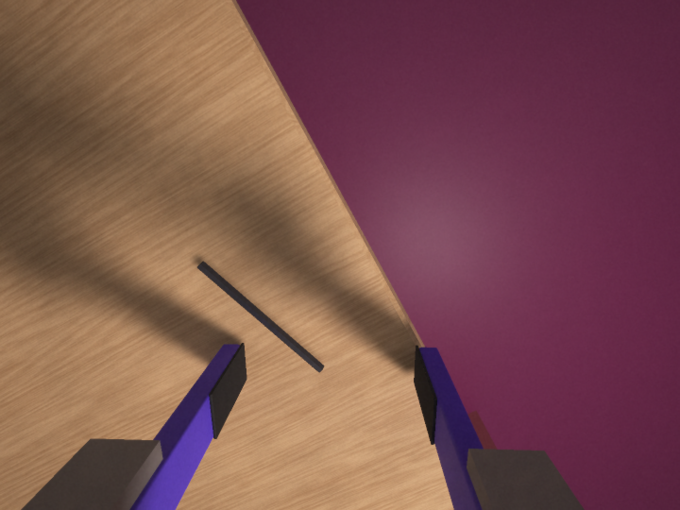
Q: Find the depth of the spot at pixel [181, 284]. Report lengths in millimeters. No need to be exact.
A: 138
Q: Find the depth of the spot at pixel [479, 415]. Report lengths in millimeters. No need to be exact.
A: 1138
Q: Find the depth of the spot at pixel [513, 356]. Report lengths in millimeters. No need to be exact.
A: 1081
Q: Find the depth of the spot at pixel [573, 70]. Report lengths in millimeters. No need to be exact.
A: 871
